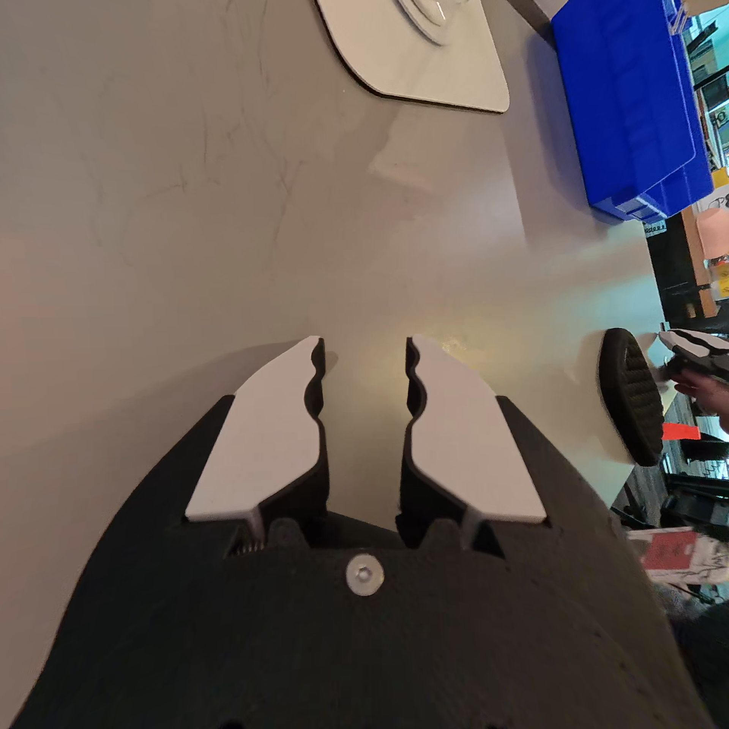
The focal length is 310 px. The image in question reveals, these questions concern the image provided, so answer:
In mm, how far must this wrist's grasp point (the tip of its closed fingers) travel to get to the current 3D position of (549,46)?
827

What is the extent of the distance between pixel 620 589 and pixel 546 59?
0.853m

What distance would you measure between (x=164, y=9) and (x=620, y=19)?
714 millimetres

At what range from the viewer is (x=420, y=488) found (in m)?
0.070

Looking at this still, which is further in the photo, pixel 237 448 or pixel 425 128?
pixel 425 128

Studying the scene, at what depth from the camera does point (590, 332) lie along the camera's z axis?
525 millimetres

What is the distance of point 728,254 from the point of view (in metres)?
1.472

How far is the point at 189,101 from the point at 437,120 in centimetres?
26.3

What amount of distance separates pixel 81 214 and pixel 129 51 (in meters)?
0.101

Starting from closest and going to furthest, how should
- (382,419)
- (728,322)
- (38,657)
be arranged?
(38,657) → (382,419) → (728,322)

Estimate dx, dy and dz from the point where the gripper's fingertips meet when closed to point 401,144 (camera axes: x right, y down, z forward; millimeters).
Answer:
(34, -199, 148)

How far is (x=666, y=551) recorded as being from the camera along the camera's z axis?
1759 millimetres

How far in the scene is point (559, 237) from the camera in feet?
1.651

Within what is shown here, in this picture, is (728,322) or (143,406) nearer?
(143,406)

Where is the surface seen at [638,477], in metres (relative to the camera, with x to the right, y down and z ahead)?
(2.533, 1.047, 2.825)

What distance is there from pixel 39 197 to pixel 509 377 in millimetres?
392

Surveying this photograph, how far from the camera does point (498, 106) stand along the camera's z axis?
42.3cm

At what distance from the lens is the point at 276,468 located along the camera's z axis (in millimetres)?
71

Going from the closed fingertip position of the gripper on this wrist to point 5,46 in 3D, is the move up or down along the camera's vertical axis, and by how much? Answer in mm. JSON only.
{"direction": "up", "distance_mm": 132}

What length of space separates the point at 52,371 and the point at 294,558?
0.151 meters

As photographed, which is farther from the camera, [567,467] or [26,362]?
[26,362]

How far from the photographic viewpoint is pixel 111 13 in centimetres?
16.3

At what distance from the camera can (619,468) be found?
519 mm

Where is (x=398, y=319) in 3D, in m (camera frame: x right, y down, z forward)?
(0.029, -0.038, 0.261)

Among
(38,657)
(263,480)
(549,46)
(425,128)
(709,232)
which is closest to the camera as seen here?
(263,480)

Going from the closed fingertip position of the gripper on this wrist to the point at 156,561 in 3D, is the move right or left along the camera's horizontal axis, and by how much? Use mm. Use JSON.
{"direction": "left", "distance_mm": 37}

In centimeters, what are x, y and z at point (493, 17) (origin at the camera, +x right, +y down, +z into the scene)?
(19.3, -51.9, 45.7)
